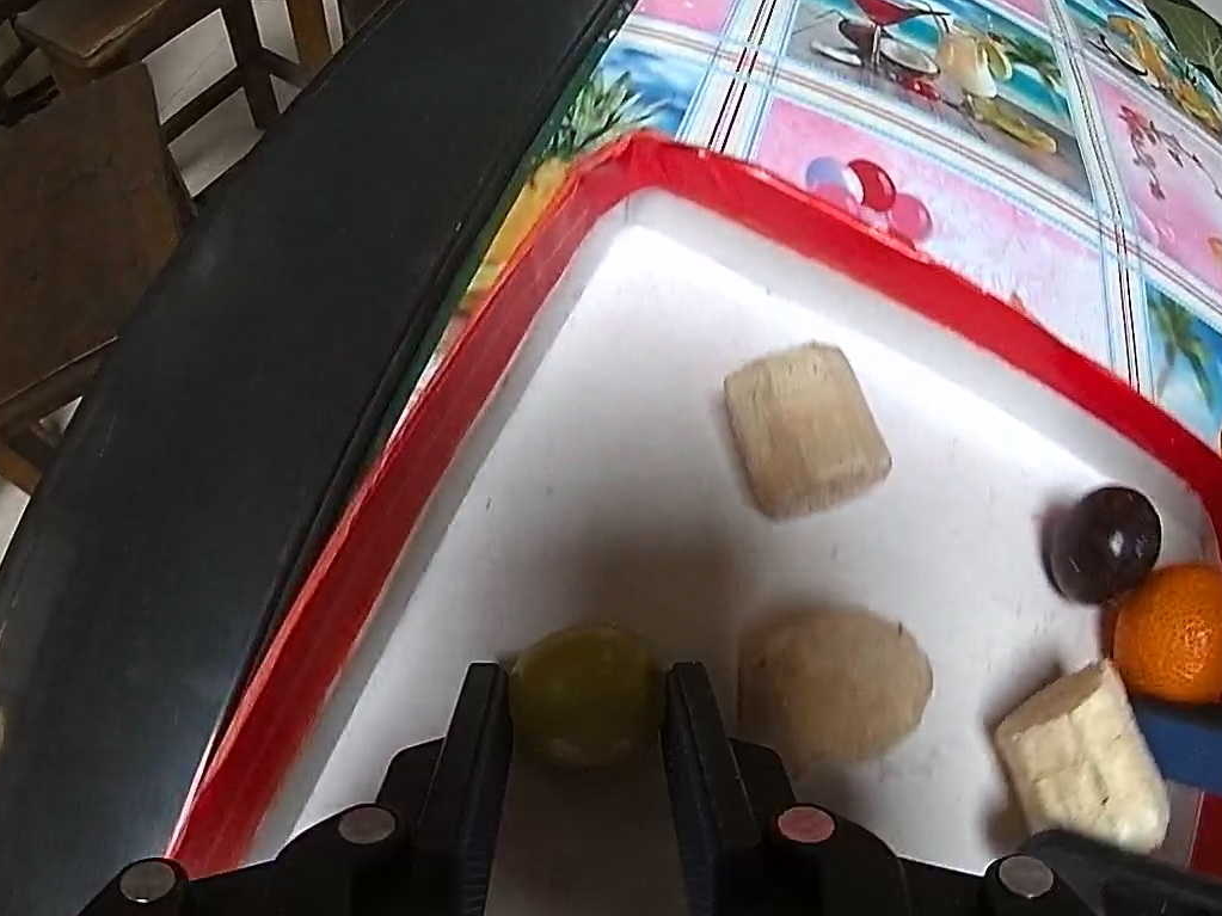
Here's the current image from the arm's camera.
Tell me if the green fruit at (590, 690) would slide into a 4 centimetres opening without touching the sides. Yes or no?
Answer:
yes
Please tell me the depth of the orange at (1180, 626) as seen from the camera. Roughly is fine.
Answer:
12 centimetres
